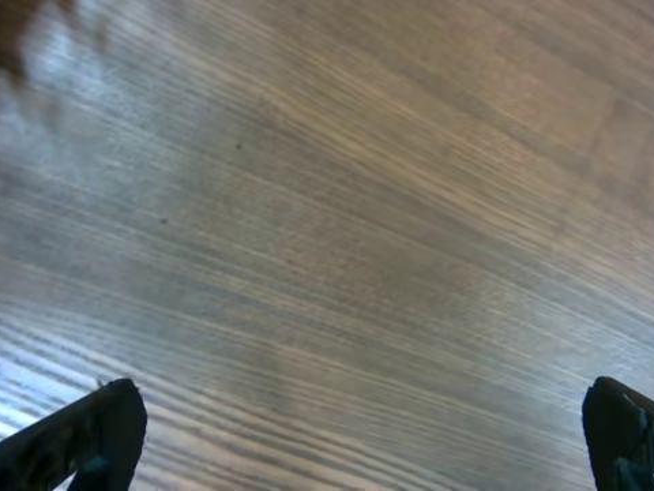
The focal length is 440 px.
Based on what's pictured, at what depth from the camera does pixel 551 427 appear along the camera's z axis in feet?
0.736

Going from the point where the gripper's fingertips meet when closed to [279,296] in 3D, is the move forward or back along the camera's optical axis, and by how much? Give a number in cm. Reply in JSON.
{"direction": "forward", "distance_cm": 10.8}

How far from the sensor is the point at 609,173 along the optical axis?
0.227 m

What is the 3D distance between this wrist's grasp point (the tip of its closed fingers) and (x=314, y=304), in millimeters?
112

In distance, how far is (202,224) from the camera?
0.198 m

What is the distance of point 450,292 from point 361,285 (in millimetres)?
45

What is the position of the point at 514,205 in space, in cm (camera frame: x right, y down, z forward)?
(9.6, -2.1, 21.9)

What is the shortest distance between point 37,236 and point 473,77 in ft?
0.683

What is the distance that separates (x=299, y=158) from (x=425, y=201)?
0.064 meters

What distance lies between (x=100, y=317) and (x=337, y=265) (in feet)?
0.336

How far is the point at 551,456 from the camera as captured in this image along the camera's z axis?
22.5 centimetres

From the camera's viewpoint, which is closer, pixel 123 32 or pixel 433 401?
pixel 123 32

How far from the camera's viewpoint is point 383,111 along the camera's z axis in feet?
0.685

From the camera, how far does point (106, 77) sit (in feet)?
0.630

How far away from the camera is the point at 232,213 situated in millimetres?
200

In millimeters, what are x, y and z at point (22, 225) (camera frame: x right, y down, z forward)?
(-122, -8, 188)

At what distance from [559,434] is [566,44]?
208mm

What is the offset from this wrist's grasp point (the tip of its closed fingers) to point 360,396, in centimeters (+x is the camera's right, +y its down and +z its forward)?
(0.9, 3.8, 11.5)

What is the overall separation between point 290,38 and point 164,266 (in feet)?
0.380

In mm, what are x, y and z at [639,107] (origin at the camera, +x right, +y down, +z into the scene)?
(174, -77, 229)

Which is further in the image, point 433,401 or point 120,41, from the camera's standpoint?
point 433,401

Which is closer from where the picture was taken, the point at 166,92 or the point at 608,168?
the point at 166,92

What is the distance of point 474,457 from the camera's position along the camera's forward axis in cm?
21.8

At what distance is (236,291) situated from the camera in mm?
200

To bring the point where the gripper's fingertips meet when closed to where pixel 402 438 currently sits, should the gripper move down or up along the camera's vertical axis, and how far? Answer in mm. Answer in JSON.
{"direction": "down", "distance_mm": 60}
